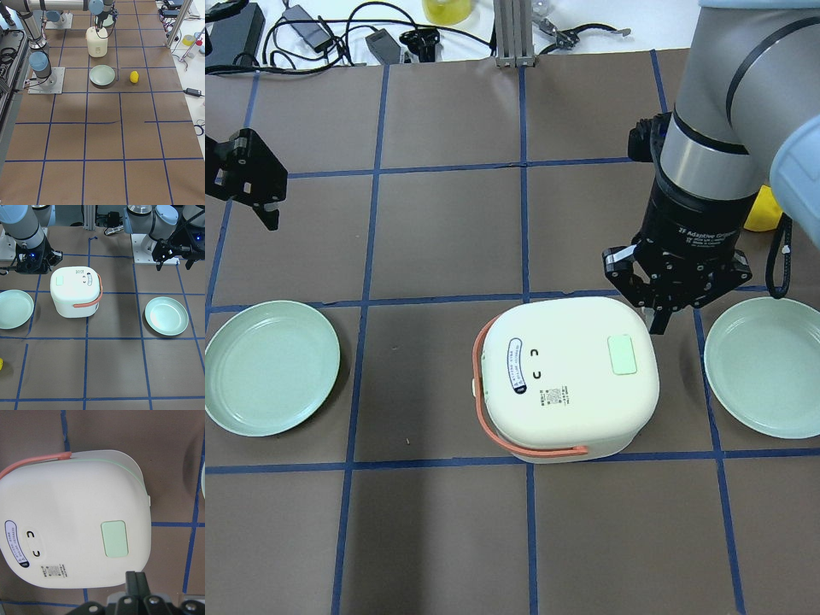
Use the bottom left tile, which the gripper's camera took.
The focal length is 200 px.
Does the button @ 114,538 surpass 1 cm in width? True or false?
True.

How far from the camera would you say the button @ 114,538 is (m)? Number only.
0.21

